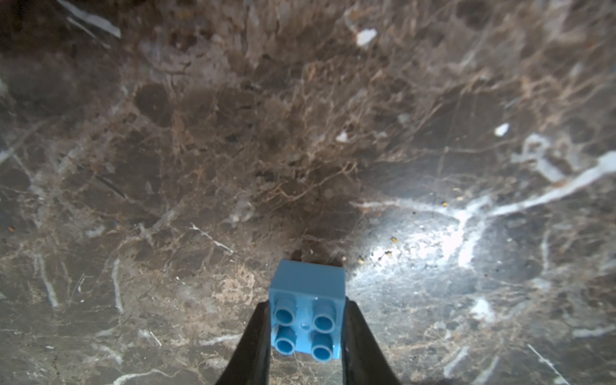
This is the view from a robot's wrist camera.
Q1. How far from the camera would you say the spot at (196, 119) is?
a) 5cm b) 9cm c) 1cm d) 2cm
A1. b)

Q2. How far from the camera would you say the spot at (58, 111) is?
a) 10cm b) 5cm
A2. a)

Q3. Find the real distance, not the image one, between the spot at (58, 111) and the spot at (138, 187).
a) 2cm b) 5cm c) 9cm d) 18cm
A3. b)

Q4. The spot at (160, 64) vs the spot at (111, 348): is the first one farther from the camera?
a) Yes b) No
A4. b)

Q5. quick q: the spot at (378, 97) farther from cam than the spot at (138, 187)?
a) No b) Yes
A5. a)

